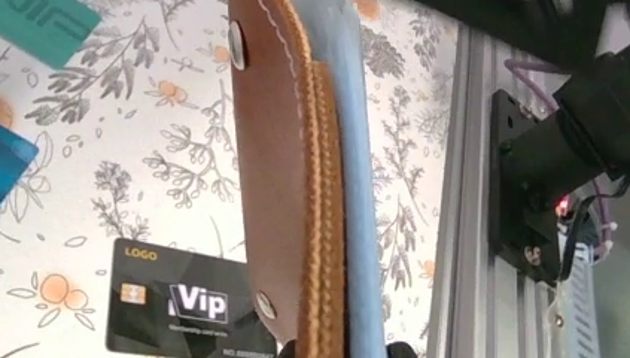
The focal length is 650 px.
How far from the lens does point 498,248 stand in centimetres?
47.2

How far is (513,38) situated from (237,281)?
20.8cm

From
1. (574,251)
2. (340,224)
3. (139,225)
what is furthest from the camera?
(574,251)

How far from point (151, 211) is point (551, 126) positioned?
334 mm

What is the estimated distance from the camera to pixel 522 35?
16.6cm

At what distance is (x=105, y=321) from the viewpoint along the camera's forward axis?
0.921 ft

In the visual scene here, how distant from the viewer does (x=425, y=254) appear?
43.3cm

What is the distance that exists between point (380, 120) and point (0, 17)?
0.26 meters

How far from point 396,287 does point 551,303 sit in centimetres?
15.5

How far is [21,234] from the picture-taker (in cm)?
27.8

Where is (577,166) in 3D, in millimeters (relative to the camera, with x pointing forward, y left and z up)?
(494, -204, 10)

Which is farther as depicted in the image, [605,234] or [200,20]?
[605,234]

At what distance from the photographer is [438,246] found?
0.45 m

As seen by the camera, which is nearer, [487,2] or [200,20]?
[487,2]

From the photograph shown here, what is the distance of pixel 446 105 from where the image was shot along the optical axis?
55.5 cm

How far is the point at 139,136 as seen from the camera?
1.121 feet

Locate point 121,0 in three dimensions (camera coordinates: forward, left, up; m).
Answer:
(0.384, 0.116, 0.107)
